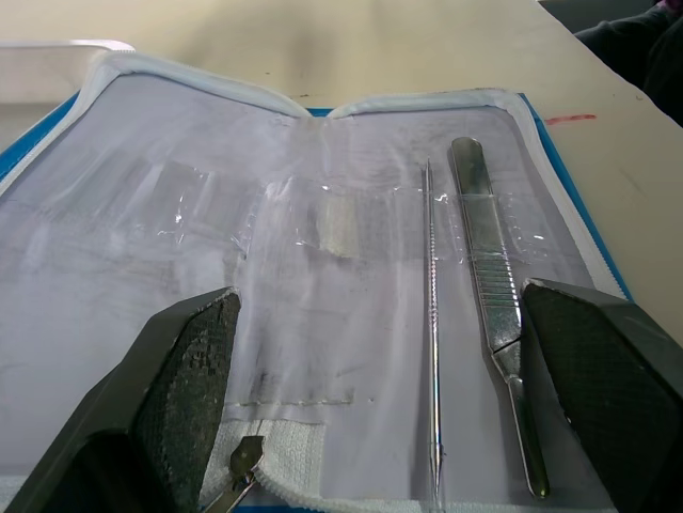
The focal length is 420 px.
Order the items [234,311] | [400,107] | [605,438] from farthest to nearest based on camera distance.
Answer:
[400,107] → [234,311] → [605,438]

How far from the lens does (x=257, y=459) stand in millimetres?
79

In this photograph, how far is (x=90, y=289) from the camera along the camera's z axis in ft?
0.34

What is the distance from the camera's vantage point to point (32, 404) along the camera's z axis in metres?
0.08

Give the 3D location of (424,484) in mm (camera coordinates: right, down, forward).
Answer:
(15, 41, 76)

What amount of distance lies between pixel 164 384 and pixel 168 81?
148mm

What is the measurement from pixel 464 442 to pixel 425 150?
99mm

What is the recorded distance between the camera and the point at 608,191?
0.12 meters

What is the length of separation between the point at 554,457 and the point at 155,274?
9.9 centimetres

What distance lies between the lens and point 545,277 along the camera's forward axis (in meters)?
0.10

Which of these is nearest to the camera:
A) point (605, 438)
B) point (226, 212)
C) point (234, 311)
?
point (605, 438)

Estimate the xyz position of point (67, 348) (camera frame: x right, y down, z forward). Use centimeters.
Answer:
(-6.1, 2.0, 9.3)

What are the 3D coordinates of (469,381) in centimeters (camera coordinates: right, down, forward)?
(2.7, 2.6, 9.0)

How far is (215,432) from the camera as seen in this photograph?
8.0cm

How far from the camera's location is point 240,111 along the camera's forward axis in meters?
0.17

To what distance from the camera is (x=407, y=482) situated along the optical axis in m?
0.08

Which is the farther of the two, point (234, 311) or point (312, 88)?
point (312, 88)

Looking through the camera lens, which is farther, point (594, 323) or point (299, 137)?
point (299, 137)

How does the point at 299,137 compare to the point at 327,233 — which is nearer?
the point at 327,233

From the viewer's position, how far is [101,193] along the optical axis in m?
0.12

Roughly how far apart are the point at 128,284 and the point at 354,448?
0.223 ft

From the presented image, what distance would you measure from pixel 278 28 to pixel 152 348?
28.4 cm

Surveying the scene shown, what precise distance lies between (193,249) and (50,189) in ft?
0.17
